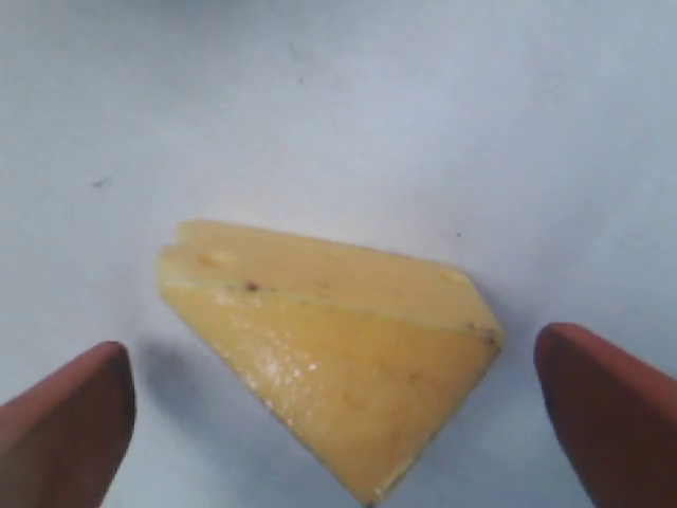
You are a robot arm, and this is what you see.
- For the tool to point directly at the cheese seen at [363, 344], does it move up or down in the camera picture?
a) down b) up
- b
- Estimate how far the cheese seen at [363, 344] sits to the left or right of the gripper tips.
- right by 0.3 cm
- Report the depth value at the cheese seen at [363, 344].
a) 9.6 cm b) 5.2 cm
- a
